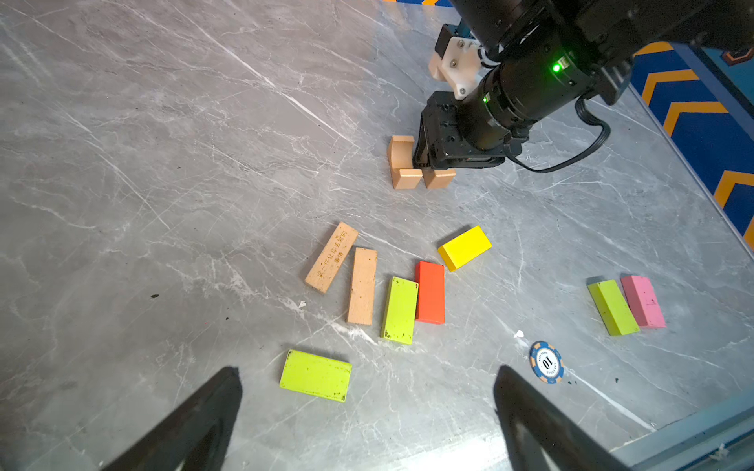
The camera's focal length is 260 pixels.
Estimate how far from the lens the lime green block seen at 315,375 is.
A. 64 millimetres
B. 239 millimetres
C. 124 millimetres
B

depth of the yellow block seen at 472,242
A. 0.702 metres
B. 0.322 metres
B

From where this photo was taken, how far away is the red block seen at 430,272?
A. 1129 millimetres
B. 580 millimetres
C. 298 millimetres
C

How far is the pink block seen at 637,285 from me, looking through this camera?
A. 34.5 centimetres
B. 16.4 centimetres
A

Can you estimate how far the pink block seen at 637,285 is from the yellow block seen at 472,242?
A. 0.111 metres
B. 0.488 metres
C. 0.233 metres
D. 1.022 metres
C

